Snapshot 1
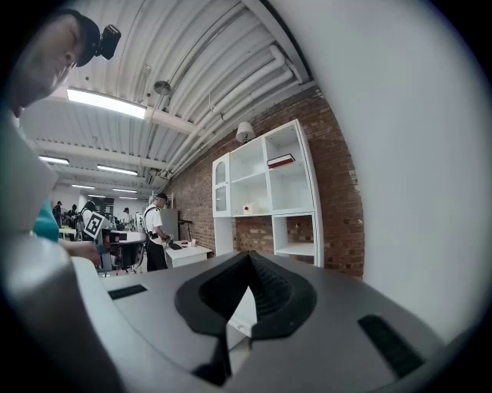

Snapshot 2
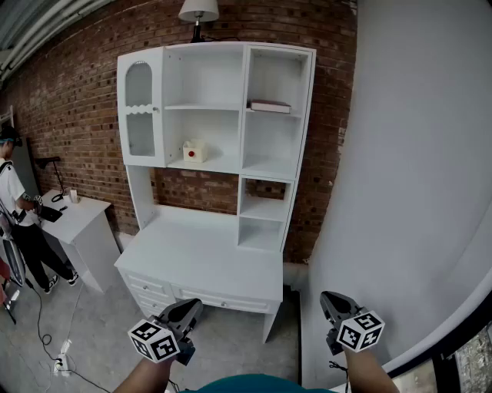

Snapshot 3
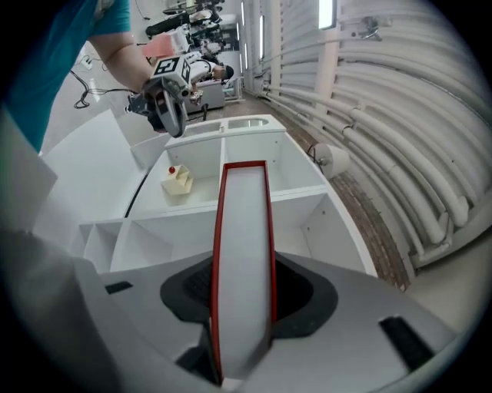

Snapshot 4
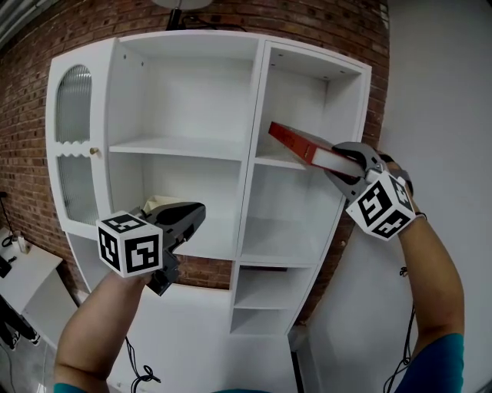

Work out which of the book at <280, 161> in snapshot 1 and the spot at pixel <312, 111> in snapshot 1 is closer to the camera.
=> The book at <280, 161> in snapshot 1
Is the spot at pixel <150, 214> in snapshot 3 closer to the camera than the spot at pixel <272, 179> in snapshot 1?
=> Yes
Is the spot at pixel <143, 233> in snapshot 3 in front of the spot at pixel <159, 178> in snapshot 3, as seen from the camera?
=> Yes
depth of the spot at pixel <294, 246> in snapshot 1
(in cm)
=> 80.7 centimeters
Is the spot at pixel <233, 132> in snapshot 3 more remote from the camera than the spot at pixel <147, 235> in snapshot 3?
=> Yes
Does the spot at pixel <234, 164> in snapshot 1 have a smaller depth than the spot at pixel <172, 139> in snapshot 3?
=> No
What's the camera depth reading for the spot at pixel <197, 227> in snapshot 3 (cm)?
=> 33.5 centimeters
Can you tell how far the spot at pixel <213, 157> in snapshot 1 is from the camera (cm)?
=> 199.2 centimeters
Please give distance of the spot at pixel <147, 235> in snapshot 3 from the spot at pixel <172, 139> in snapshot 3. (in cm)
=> 52.1 centimeters
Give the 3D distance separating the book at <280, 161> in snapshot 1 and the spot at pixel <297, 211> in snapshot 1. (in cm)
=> 33.8 centimeters
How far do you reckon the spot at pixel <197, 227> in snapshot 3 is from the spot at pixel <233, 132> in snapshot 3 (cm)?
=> 46.1 centimeters
